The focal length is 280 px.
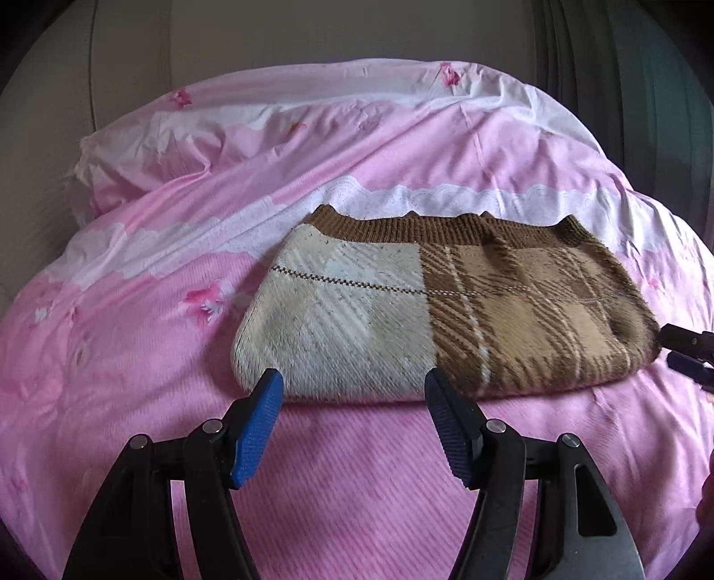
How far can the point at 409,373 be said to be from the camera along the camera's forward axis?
147 millimetres

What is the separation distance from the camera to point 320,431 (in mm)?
144

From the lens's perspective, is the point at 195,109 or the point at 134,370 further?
the point at 195,109

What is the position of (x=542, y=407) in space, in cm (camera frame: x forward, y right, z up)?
(14.2, 12.7, -7.1)

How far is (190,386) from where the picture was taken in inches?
6.40

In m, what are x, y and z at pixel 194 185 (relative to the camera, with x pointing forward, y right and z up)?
(0.395, -0.283, 0.208)

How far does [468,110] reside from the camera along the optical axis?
1.346ft

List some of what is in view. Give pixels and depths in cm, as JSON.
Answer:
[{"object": "folded knit sweater", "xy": [442, 312], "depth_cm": 17.8}, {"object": "pink floral duvet", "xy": [357, 469], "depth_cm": 12.5}]

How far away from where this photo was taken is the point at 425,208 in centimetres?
32.3

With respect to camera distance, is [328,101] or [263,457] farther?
[328,101]

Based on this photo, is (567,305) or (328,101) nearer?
(567,305)

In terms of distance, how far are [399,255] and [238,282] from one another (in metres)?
0.155

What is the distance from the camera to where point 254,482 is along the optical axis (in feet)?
0.394

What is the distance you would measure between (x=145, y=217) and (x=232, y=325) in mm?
343

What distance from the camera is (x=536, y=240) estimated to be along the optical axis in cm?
25.9

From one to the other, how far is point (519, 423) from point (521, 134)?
0.542m

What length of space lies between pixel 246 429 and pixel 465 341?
133mm

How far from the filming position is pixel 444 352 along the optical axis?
6.01 inches
